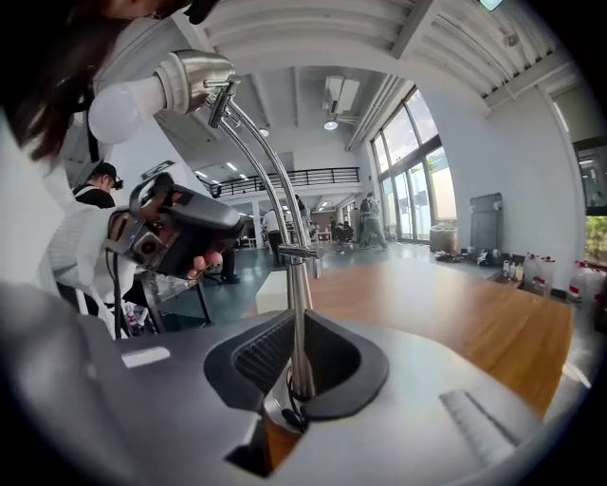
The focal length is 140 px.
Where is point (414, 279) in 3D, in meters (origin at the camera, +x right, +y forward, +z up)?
(0.550, 0.569, -0.193)

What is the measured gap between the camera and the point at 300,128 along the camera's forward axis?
648.5cm

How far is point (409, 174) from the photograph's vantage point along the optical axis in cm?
376.5

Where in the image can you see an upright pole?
(295,294)

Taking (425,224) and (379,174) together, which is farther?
(379,174)

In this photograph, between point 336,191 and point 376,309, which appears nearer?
point 376,309

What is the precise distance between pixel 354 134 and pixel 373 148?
1.101m

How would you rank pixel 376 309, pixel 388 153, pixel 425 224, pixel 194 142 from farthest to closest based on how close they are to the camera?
pixel 194 142 > pixel 388 153 > pixel 425 224 > pixel 376 309

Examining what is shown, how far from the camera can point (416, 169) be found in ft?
11.123

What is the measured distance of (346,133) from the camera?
21.378ft

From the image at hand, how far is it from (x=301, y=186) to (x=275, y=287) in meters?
7.101

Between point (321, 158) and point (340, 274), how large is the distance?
24.631 feet

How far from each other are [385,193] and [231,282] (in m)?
6.273

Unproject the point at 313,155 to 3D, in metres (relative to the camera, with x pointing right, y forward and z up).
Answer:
(0.664, 6.811, 4.395)

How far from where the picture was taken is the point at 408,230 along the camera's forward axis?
4.249m

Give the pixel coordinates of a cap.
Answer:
(104, 170)

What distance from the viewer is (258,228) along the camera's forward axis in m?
7.020

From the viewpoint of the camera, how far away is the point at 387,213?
5.427 meters

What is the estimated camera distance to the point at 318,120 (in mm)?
5772
